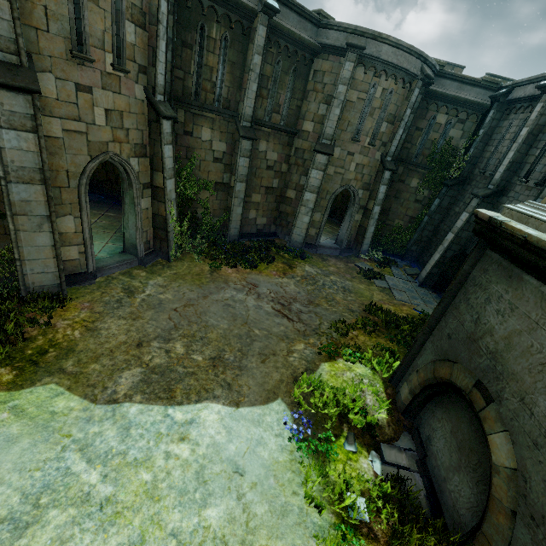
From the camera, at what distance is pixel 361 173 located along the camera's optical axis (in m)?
15.2

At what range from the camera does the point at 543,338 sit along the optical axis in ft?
13.2

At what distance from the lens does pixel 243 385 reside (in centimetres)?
675

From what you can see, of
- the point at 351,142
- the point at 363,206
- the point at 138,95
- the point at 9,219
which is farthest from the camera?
the point at 363,206

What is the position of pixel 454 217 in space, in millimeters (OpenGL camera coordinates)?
(10392, 3203, -15648)

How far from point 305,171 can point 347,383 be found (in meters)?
11.6

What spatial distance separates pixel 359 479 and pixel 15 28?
11.6 m

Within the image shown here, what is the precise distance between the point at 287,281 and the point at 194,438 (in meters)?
7.79

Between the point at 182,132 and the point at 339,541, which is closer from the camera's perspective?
the point at 339,541

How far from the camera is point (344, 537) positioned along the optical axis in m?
4.36

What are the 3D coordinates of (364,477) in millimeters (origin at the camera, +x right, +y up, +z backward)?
(1779, -3964, -5297)

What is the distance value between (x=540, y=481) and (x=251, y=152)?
1332 cm

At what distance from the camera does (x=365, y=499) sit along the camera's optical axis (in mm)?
5004

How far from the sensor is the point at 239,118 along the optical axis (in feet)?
40.0

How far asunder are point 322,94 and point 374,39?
2894 mm

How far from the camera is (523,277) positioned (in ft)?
15.1

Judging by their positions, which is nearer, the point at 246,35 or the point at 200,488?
the point at 200,488

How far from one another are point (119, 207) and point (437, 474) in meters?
17.1

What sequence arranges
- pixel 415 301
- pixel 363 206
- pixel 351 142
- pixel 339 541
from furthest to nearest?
1. pixel 363 206
2. pixel 351 142
3. pixel 415 301
4. pixel 339 541

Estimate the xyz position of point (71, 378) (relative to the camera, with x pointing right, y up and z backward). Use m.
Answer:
(-4.42, -2.31, -5.98)

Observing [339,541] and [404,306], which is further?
[404,306]

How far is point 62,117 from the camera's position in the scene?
7.08m

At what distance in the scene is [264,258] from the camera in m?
13.0
